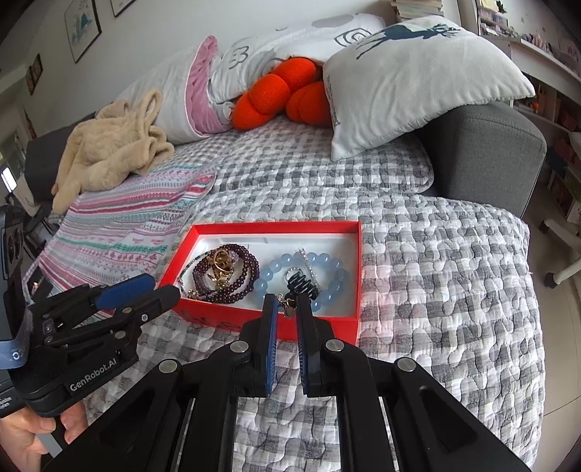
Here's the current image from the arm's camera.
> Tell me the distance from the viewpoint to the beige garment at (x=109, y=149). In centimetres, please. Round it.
Roughly 76 centimetres.
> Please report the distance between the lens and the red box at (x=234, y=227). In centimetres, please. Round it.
Roughly 24 centimetres.
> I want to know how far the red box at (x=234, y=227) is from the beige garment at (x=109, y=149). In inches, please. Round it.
Roughly 39 inches.
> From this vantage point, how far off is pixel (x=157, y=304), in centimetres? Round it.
Roughly 14 centimetres.
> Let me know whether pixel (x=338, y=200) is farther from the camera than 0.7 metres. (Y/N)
N.
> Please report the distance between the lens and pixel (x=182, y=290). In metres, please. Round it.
Roughly 0.20 metres.
